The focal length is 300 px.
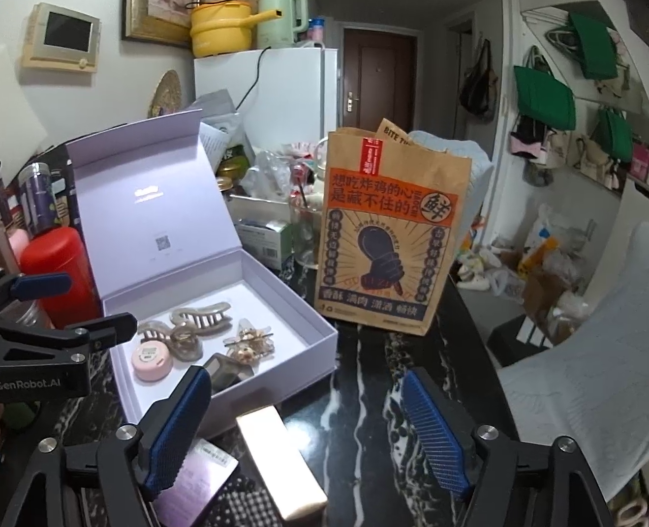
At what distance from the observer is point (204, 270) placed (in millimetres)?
414

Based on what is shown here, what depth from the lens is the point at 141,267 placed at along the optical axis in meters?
0.361

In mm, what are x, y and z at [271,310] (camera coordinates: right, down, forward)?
(-73, 64, 407)

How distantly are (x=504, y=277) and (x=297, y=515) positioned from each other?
196.1 cm

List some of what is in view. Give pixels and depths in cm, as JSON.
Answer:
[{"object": "paper bag", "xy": [387, 231], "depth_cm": 32.9}]

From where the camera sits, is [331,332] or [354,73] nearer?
[331,332]

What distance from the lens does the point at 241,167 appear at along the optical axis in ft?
2.086

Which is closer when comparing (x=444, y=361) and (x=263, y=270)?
(x=444, y=361)

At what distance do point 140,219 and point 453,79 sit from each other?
127.46 inches

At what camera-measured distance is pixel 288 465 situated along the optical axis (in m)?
0.190

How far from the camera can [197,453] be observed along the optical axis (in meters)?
0.212

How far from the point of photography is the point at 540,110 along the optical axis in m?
1.230

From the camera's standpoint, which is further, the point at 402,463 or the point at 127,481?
the point at 402,463

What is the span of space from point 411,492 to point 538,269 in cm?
186.3

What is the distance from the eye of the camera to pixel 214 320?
0.364 metres

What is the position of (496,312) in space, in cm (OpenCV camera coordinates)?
(100.0, 26.4, 153.9)

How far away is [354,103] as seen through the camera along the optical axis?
3.439m

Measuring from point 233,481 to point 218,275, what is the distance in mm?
297
